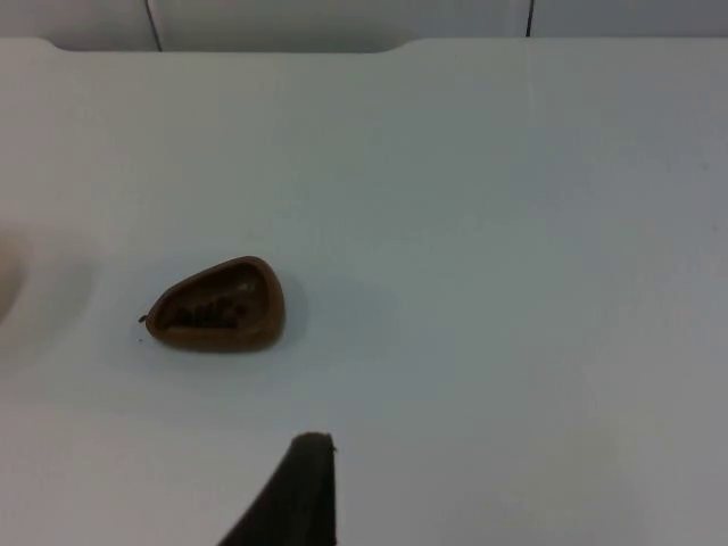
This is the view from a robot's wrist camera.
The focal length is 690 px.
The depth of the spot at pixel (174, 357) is 19 inches.
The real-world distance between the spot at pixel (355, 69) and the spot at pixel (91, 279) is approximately 13 inches.
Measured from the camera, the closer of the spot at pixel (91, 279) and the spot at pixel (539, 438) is the spot at pixel (539, 438).
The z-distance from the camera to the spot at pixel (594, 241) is 21 inches.
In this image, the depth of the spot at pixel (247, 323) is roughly 19 inches.
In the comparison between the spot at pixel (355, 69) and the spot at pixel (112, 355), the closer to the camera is the spot at pixel (112, 355).
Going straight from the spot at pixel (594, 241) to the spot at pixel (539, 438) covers 7 inches.
